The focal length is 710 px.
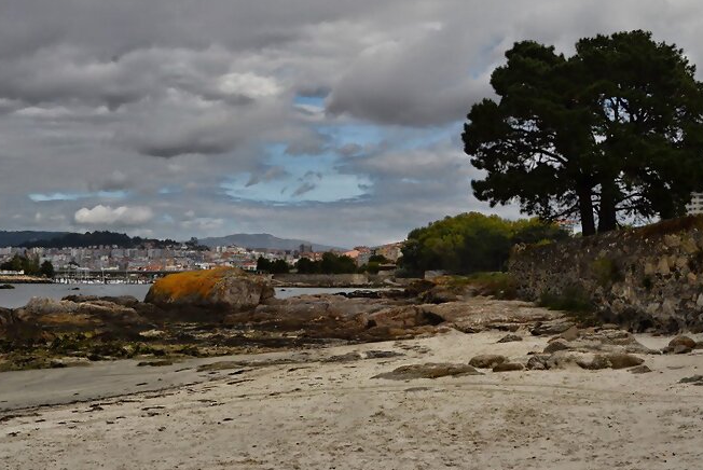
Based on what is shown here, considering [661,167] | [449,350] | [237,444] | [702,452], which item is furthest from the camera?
[661,167]

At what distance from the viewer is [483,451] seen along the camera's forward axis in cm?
678

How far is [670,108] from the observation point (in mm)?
28362

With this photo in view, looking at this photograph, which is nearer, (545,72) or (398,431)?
(398,431)

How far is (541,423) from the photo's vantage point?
7.64 m

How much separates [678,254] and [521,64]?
1711 cm

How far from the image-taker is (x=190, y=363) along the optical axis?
17453 mm

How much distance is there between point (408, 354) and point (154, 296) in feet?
93.1

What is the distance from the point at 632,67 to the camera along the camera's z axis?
2900 centimetres

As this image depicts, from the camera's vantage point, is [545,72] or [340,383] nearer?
[340,383]

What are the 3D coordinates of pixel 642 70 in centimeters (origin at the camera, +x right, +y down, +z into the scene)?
(1173, -664, 2891)

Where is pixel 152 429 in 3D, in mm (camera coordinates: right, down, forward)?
(-2421, 2368, 8561)

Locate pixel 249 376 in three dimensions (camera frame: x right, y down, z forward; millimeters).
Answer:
(-1982, 2757, 13723)

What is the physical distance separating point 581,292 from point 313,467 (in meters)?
18.0

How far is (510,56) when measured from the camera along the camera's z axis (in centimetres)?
3310

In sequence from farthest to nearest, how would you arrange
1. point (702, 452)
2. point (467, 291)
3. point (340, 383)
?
point (467, 291)
point (340, 383)
point (702, 452)

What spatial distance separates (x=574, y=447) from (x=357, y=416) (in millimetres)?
2765

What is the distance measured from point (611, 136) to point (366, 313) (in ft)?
39.2

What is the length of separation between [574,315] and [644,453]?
14.9m

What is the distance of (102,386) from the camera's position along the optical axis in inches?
549

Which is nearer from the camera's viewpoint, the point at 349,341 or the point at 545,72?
the point at 349,341

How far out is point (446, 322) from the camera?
22.7 m

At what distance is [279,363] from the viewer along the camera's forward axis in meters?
16.2
